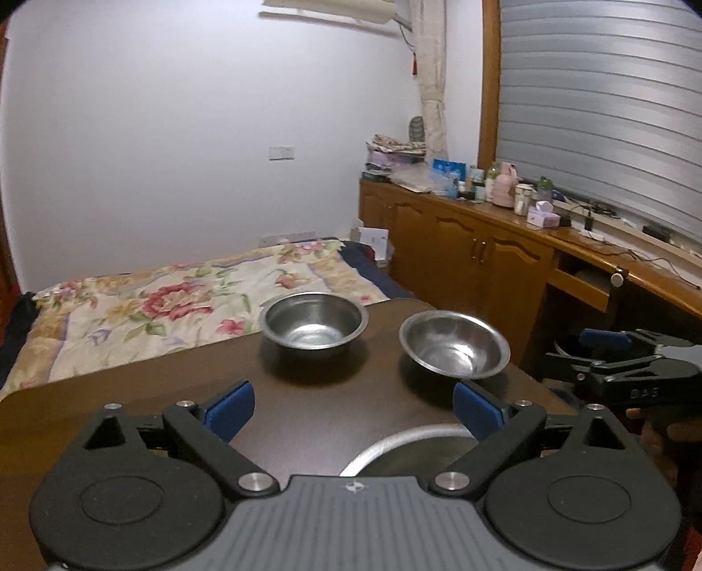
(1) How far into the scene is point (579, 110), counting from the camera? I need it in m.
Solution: 1.180 m
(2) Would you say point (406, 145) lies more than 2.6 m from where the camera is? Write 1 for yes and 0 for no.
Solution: 0
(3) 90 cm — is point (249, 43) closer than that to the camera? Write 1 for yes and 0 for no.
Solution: 0
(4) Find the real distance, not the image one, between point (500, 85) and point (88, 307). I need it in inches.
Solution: 88.8 in
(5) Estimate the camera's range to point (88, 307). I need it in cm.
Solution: 89.6 cm
